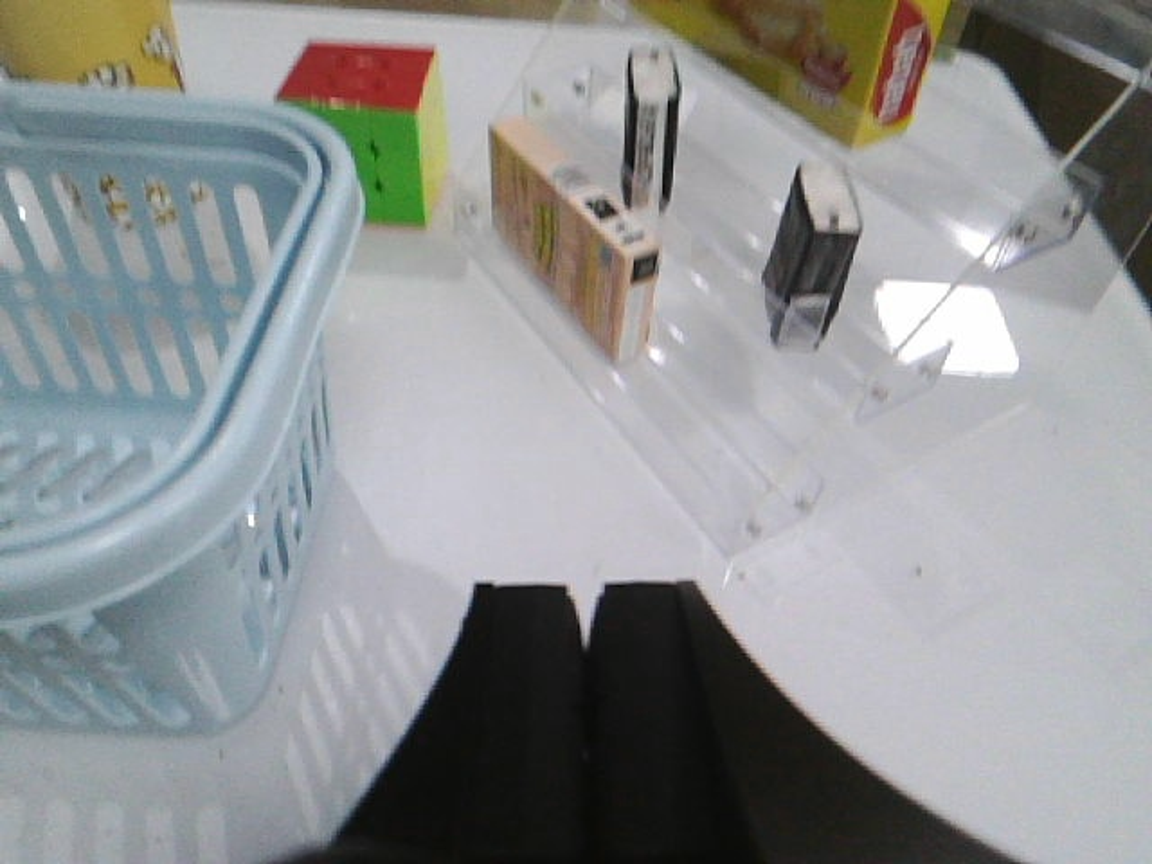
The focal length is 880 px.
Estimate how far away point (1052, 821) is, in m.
0.363
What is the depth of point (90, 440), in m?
0.461
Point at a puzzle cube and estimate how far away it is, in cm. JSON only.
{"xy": [378, 90], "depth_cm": 55.7}
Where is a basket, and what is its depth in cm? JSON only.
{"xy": [137, 427], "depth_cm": 46.3}
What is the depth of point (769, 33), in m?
0.442
